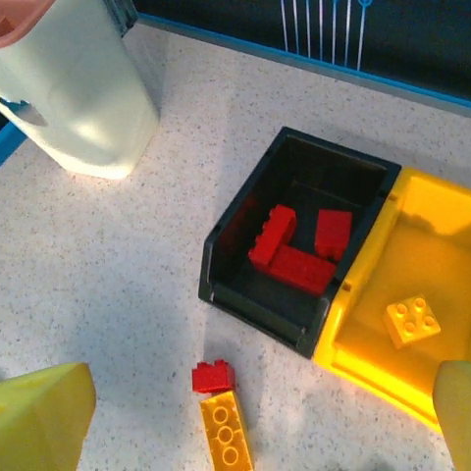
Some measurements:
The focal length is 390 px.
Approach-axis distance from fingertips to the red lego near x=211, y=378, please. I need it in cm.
17.5 cm.

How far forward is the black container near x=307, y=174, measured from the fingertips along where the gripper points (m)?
0.329 m.

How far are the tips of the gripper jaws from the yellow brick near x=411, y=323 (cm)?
24.8 cm.

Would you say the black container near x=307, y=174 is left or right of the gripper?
Right.

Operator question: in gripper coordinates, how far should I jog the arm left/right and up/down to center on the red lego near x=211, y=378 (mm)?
Left: 42 mm, down: 182 mm.

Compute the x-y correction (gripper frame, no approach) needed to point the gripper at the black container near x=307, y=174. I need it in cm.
Right: 5.0 cm, down: 4.6 cm.

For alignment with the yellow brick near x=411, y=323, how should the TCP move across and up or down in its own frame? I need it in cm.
Right: 12.1 cm, down: 12.4 cm.

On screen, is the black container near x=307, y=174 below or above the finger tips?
Above.

